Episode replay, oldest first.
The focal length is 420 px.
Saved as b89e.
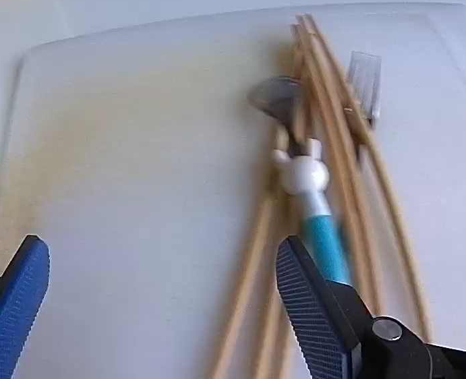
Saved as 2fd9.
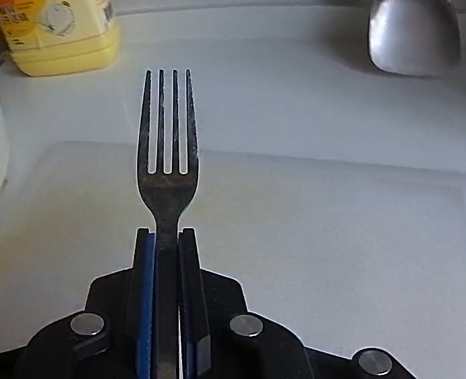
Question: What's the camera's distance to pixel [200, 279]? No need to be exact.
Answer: Around 0.10m

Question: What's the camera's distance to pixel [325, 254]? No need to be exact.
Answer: Around 0.24m

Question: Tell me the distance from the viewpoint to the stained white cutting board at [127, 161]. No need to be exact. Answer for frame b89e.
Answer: Around 0.24m

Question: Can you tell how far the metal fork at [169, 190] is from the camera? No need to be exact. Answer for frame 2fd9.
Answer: Around 0.15m

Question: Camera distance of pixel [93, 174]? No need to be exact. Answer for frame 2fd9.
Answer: Around 0.31m

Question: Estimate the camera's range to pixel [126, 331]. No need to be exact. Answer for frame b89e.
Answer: Around 0.20m

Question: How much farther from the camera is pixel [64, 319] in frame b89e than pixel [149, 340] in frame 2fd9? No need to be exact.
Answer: 0.12m

